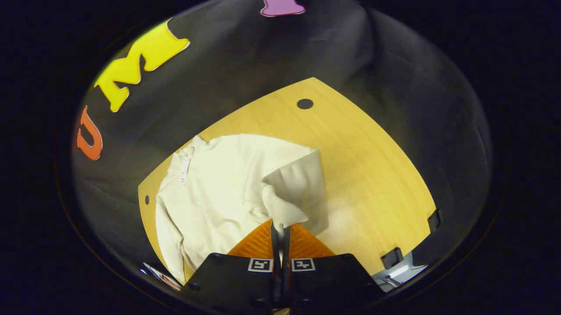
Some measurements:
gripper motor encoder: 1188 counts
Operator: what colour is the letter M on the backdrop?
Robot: bright yellow
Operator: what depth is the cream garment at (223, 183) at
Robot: The cream garment at (223, 183) sits 37.6 cm from the camera.
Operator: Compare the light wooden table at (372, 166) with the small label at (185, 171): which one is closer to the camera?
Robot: From the camera's viewpoint, the closer of the light wooden table at (372, 166) and the small label at (185, 171) is the light wooden table.
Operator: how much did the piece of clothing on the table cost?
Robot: Can't tell its price from a photo.
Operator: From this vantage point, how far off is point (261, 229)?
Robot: The depth of point (261, 229) is 11.4 cm.
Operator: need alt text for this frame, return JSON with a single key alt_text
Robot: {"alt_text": "Wide-angle view of a gripper with orange fingers over a cream garment on a light wooden table, with colourful letters on a dark backdrop"}
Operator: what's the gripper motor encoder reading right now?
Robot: The gripper motor encoder reads 1188 counts.
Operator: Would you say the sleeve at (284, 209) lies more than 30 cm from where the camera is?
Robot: nope
